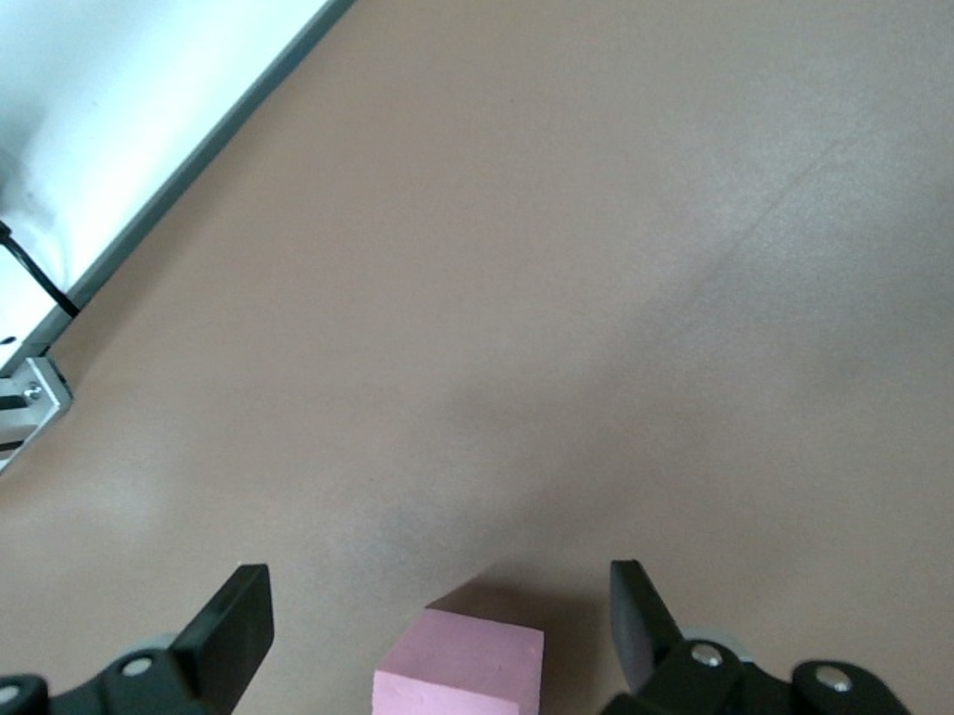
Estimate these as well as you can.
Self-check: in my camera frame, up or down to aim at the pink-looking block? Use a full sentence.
Judging by the wrist camera, the tool tip reaches alignment with the pink-looking block by moving down.
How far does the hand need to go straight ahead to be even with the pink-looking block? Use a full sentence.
Moving straight along its axis, the tool tip reaches the level of the pink-looking block after 7.7 cm.
